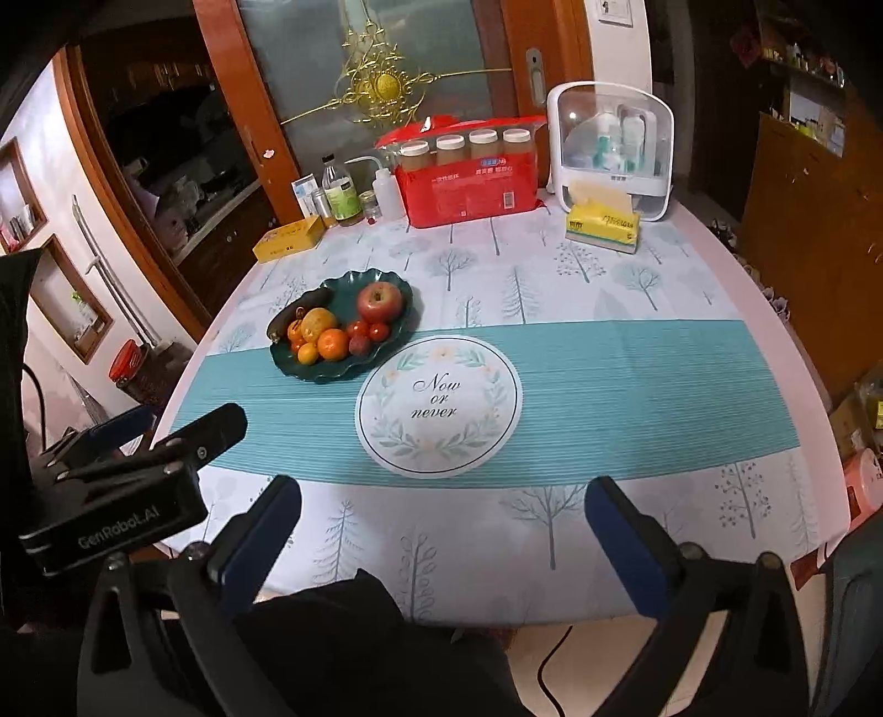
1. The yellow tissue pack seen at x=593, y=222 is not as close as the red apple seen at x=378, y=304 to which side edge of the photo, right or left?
Left.
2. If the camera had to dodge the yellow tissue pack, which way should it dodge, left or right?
Left.
